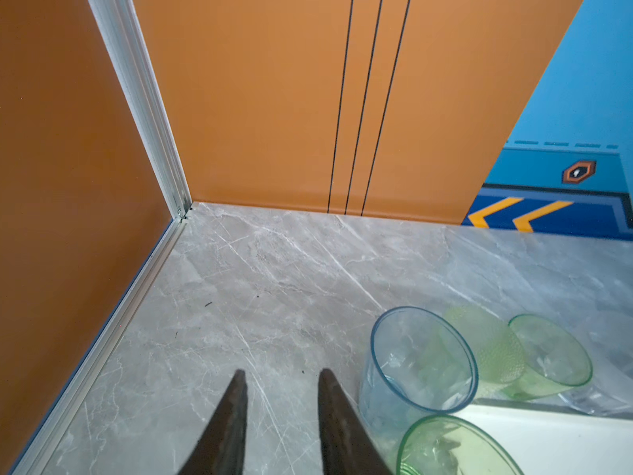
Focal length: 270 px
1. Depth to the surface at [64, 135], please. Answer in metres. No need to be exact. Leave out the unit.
0.30
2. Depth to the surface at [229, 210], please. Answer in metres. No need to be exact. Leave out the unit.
0.56
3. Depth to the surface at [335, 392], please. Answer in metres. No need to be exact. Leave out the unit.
0.08
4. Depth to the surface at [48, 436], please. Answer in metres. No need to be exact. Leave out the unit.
0.28
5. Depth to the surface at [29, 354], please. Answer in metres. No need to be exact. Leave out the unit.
0.27
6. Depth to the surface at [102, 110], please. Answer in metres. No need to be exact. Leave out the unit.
0.36
